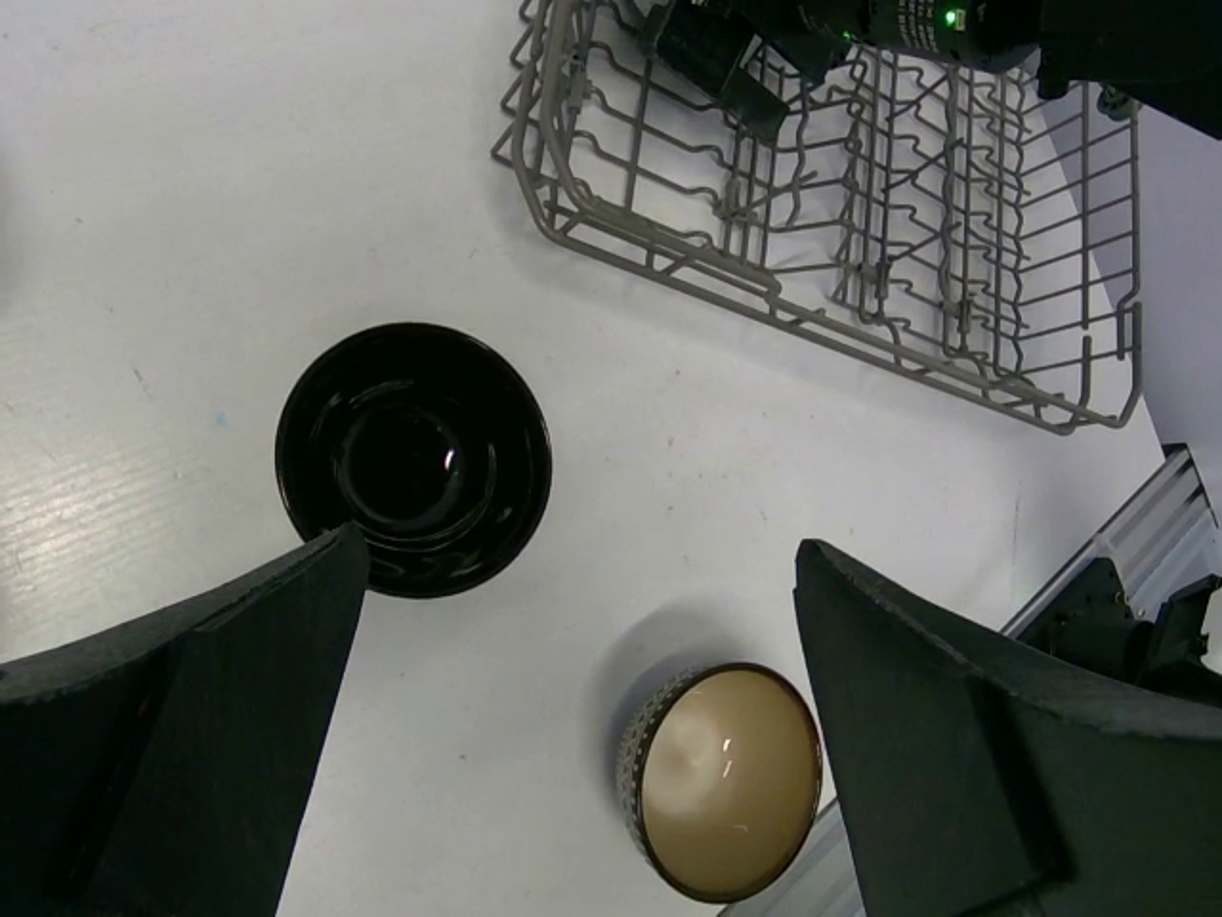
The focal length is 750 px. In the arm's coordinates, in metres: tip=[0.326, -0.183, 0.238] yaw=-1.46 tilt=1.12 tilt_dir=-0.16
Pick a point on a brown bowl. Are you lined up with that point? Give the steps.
Brown bowl: at (718, 772)
Going straight down, the gripper lands at: (390, 568)
Error right in the picture ≈ 0.194 m
Error up in the picture ≈ -0.106 m
Picture right, in the arm's axes = (cos(yaw), sin(yaw)) = (cos(-1.46), sin(-1.46)) = (0.111, -0.994)
Picture up, in the arm's axes = (-sin(yaw), cos(yaw)) = (0.994, 0.111)
Move = error right × picture right + error up × picture up = 0.194 × (0.111, -0.994) + (-0.106) × (0.994, 0.111) = (-0.084, -0.205) m
Goal = tip + move = (0.326, -0.183) + (-0.084, -0.205) = (0.242, -0.388) m
Length of the move = √((-0.084)² + (-0.205)²) = 0.222 m
Lined up (within 0.02 m)? 0.222 ≥ 0.02, so no
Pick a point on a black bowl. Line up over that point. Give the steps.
Black bowl: at (413, 434)
Going straight down, the gripper lands at: (390, 568)
Error right in the picture ≈ 0.014 m
Error up in the picture ≈ 0.063 m
Picture right, in the arm's axes = (cos(yaw), sin(yaw)) = (cos(-1.46), sin(-1.46)) = (0.111, -0.994)
Picture up, in the arm's axes = (-sin(yaw), cos(yaw)) = (0.994, 0.111)
Move = error right × picture right + error up × picture up = 0.014 × (0.111, -0.994) + 0.063 × (0.994, 0.111) = (0.064, -0.007) m
Goal = tip + move = (0.326, -0.183) + (0.064, -0.007) = (0.390, -0.190) m
Length of the move = √(0.064² + (-0.007)²) = 0.064 m
Lined up before moving (within 0.02 m)? 0.064 ≥ 0.02, so no
